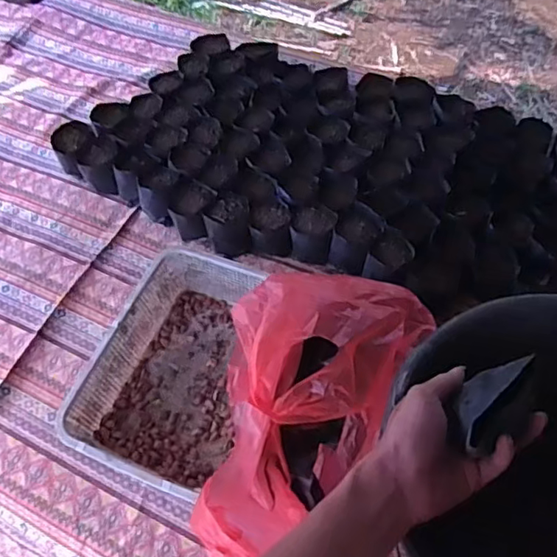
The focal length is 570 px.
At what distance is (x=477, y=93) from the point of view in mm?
2435

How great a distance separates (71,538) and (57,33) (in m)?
0.985

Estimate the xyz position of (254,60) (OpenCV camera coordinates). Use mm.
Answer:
(-42, -385, 1006)

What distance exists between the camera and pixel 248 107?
3.069ft

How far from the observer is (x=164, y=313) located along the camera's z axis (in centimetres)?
79.9

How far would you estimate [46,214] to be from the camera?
92.3 centimetres

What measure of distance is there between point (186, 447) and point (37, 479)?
0.607 ft

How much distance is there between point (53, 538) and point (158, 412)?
18.4cm

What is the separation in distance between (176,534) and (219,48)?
79.9 cm

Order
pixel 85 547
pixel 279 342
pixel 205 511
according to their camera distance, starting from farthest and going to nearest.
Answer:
pixel 85 547, pixel 279 342, pixel 205 511

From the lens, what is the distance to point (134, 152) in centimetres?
89.5

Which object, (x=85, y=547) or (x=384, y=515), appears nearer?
(x=384, y=515)

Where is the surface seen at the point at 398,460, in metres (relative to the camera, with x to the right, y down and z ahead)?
(0.091, 0.138, 0.432)

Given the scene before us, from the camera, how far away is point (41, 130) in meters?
1.036

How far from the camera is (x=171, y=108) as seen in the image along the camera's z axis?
3.101 ft

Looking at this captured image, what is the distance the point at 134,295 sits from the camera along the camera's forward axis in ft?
2.408

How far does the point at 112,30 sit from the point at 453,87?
172.4cm

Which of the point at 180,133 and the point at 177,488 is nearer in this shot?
the point at 177,488

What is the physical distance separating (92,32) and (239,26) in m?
1.642

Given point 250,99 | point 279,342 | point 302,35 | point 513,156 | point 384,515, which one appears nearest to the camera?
point 384,515

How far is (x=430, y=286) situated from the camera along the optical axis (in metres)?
0.742

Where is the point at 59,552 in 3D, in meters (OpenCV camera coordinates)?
(-0.255, 0.318, 0.664)

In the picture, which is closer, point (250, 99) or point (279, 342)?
point (279, 342)
